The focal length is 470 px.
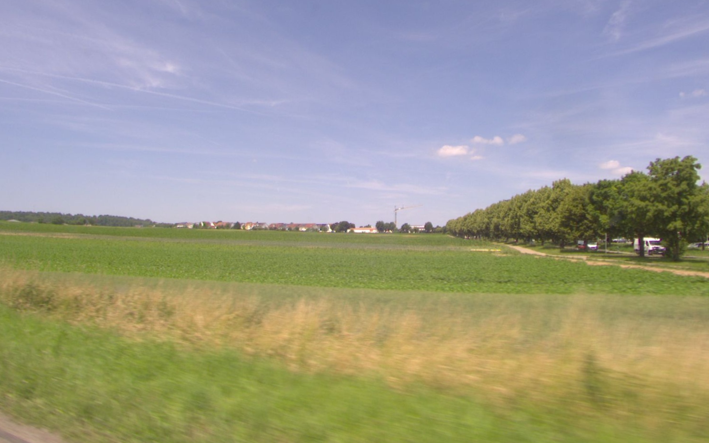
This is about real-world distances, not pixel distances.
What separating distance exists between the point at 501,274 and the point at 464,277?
4109 mm

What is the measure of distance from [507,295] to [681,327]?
22.7ft

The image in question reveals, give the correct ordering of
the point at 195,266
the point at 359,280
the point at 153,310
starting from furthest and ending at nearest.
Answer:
the point at 195,266 → the point at 359,280 → the point at 153,310

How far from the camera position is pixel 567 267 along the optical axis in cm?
3497

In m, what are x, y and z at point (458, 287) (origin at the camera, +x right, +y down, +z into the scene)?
(5.04, 3.05, 22.60)

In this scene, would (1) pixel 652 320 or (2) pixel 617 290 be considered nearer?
(1) pixel 652 320

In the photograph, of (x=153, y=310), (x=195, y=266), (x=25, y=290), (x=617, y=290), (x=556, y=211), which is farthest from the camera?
(x=556, y=211)

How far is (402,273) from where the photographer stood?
31.5 metres

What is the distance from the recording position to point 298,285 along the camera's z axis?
2167 cm

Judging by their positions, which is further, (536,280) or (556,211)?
(556,211)

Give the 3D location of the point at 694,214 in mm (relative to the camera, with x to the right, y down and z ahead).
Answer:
(29827, -610, 40865)

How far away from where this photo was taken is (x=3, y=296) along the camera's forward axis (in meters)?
8.54

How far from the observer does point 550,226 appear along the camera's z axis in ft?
252

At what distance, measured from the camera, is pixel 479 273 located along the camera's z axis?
3115 cm

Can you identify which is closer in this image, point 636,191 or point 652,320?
point 652,320

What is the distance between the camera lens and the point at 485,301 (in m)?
15.6

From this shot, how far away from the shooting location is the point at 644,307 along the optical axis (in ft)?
46.0

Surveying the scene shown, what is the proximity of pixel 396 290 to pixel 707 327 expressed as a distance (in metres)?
11.4

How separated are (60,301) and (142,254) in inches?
1750

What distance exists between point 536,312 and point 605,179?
47.0 metres

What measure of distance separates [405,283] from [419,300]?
375 inches

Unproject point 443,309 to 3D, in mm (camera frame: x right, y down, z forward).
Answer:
(2577, 2436, 13495)

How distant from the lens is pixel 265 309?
44.9ft
